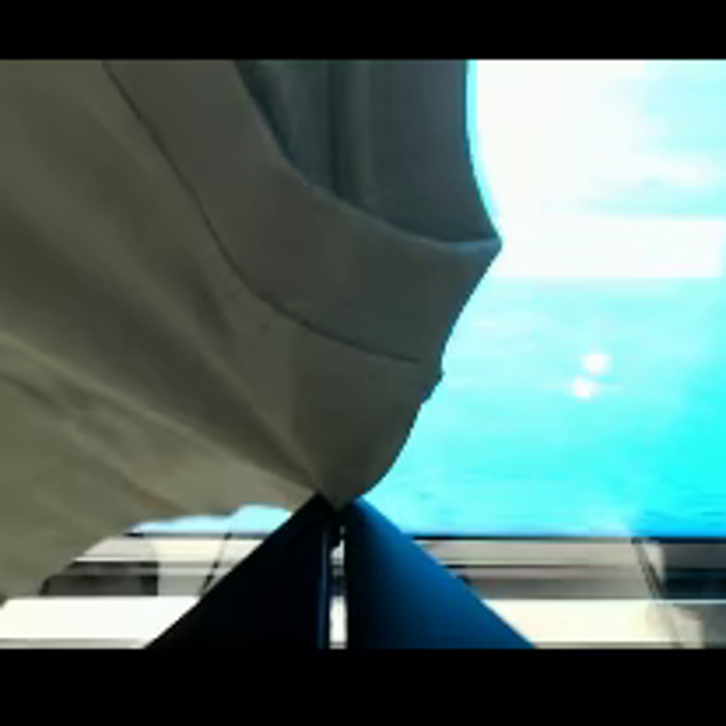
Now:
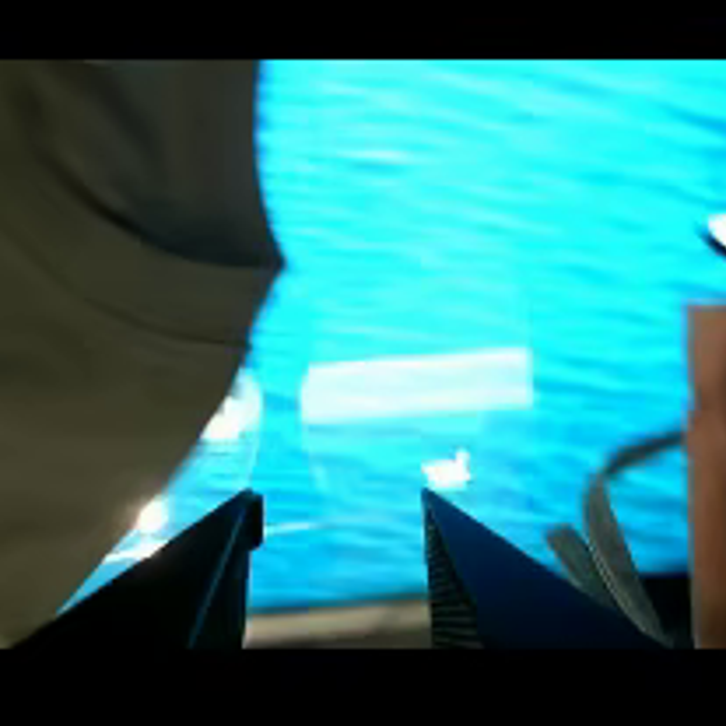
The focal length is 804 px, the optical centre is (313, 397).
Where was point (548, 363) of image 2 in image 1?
out of view
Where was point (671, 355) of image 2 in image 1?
out of view
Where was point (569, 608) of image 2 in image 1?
on the gripper
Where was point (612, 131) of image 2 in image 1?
out of view
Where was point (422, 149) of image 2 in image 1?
out of view
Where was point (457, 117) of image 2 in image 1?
out of view
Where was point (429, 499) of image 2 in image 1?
on the gripper
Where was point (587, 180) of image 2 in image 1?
out of view
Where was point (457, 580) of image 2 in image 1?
on the gripper
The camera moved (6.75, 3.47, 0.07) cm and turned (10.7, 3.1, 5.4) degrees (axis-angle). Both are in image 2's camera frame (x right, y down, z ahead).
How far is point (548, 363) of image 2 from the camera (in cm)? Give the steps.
In image 1: out of view, so can't triangulate
Depth ≈ 30.9 cm
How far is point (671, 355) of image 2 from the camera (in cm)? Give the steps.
In image 1: out of view, so can't triangulate
Depth ≈ 31.3 cm
